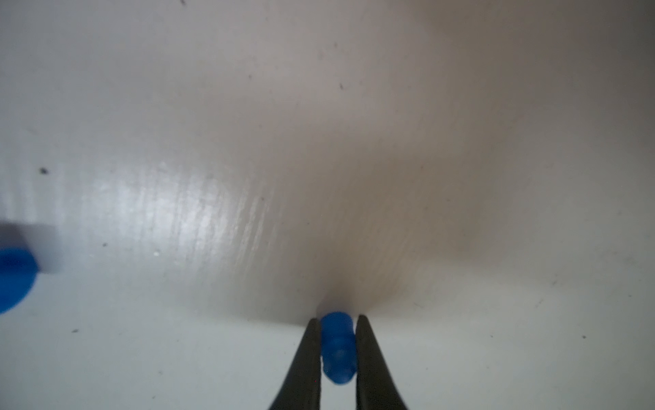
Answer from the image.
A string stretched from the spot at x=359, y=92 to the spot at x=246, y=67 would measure three centimetres.
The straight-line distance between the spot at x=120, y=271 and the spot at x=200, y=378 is six centimetres.
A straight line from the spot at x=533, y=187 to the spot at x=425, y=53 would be seven centimetres long.
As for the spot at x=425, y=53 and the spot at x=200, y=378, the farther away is the spot at x=200, y=378.
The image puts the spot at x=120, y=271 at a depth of eight centimetres.
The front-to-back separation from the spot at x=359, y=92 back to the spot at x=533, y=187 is three centimetres.
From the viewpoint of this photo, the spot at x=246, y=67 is six centimetres away.
